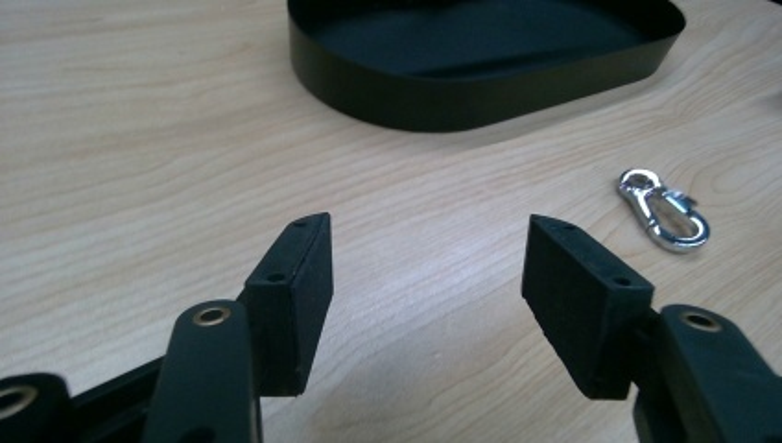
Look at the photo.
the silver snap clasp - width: 1.0 inches.
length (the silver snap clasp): 1.8 inches.
